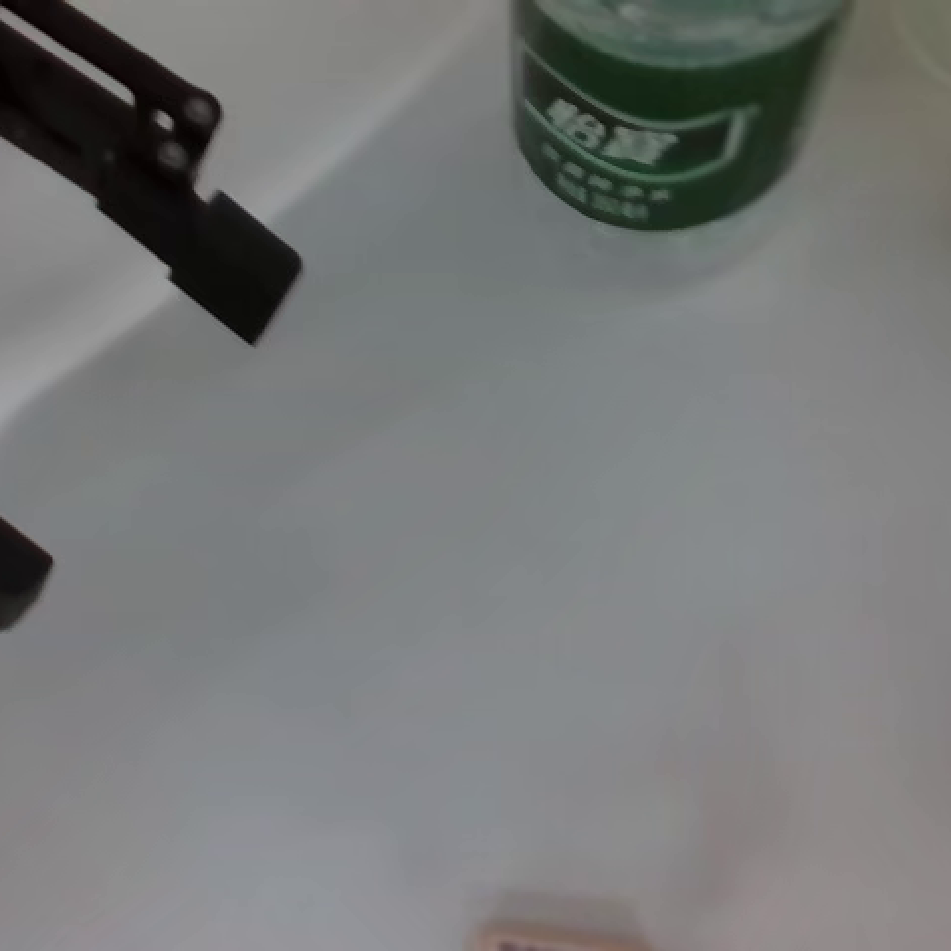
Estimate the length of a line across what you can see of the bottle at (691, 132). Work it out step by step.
True size ≈ 5.2 cm
Opposite edges: (518, 132), (803, 132)
Size in pixels = 803 - 518 = 285 px
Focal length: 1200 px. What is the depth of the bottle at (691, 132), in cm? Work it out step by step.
Depth = focal length * true size / size in pixels = 1200 * 5.2 / 285 = 21.9 cm
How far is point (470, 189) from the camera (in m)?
0.278
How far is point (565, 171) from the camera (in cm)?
23.0
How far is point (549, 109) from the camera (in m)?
0.217
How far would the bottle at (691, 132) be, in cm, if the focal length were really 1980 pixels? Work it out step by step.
Depth = focal length * true size / size in pixels = 1980 * 5.2 / 285 = 36.1 cm
